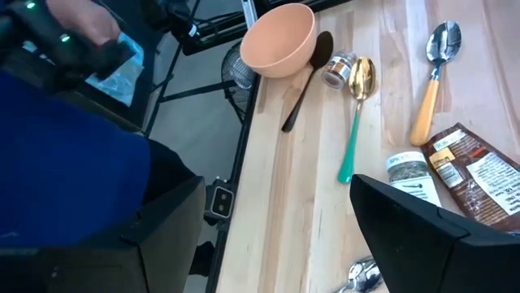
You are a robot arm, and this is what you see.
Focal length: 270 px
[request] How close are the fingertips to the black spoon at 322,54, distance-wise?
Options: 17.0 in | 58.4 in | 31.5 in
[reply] 17.0 in
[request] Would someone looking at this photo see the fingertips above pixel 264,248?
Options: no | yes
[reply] yes
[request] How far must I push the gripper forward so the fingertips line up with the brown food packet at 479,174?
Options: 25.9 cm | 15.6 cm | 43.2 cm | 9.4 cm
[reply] 15.6 cm
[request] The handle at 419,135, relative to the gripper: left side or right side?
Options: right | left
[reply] right
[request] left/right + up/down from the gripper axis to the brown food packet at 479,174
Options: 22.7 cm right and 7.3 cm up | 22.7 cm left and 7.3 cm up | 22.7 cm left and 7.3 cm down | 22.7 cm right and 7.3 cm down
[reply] 22.7 cm right and 7.3 cm down
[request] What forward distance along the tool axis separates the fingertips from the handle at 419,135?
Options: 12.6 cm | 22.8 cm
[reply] 22.8 cm
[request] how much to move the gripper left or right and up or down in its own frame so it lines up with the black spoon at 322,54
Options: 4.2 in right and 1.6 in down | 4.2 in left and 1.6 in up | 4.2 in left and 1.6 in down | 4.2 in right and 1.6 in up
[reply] 4.2 in right and 1.6 in up
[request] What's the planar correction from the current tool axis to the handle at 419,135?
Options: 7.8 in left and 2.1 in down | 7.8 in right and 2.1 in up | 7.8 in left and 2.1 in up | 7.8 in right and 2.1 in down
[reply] 7.8 in right and 2.1 in down
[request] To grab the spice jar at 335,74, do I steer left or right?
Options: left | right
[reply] right
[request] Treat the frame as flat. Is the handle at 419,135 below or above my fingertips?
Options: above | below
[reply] above
